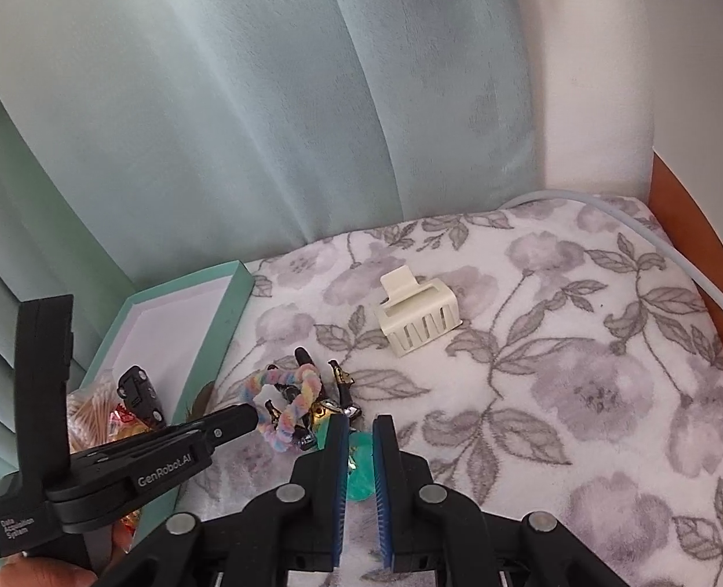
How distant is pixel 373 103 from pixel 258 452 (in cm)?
27.0

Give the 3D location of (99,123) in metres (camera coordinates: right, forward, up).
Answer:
(-0.252, 0.250, 0.176)

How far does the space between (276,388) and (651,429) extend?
0.23m

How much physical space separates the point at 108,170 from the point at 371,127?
27.5 cm

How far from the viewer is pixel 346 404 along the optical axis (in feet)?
0.71

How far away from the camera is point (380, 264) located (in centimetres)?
30.9

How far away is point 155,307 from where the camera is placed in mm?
432

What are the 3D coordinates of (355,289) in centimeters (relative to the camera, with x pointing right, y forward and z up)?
(-0.5, 30.0, 0.3)

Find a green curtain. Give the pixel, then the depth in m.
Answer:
(175, 96), 0.242 m

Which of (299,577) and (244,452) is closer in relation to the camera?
(299,577)

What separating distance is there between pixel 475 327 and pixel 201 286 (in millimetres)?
311

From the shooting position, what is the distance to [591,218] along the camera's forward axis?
0.833 ft

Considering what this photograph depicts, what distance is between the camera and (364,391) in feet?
0.75

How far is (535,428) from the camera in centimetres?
16.7

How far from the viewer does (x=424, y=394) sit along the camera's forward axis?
21.0 centimetres

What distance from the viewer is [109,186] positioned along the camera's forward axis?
1.019 ft

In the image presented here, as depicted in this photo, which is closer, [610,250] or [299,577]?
[299,577]

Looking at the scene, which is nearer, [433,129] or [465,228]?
[433,129]
